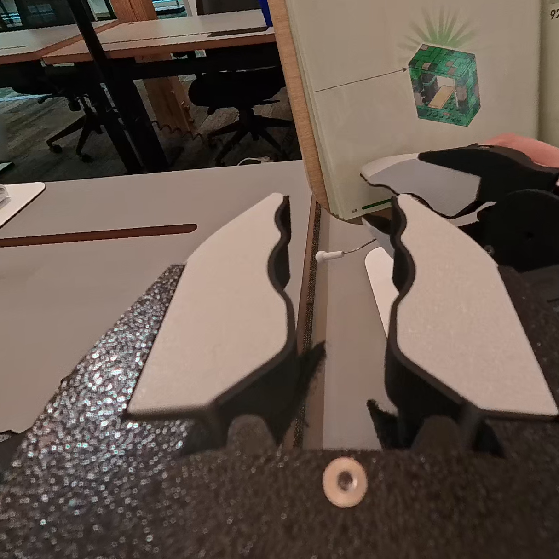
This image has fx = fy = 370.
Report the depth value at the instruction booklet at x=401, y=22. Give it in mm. Approximately 218 mm.
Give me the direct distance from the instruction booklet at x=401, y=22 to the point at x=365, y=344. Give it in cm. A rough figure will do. Approximately 30 cm.
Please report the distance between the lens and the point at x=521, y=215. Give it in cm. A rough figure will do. Approximately 15 cm.
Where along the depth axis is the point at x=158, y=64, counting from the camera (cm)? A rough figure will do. Approximately 162 cm.
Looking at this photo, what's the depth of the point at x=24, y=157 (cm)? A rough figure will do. Approximately 291 cm.
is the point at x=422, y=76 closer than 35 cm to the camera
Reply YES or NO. YES.
